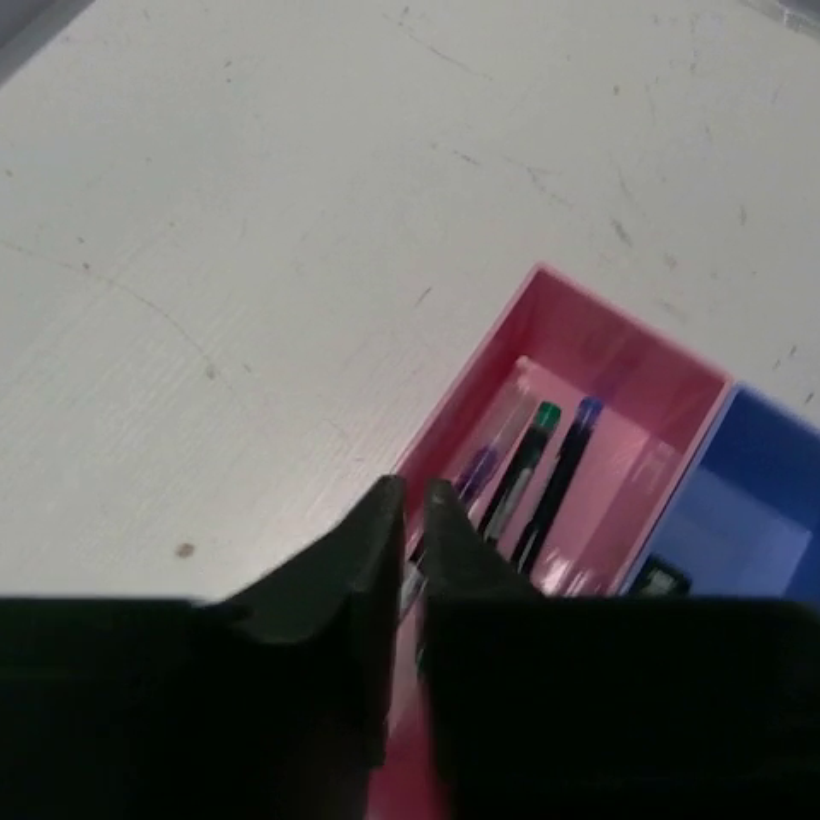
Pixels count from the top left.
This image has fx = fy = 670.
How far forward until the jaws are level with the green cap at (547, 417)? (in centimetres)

9.1

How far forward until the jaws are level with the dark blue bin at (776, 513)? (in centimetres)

5.9

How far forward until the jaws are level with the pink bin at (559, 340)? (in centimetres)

10.3

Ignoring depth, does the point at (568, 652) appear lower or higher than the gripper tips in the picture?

lower

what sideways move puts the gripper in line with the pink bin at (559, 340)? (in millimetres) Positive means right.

+51

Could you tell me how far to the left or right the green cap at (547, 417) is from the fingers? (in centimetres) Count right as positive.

+4.9

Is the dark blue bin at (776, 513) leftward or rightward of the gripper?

right

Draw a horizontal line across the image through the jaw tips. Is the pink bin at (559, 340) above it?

yes

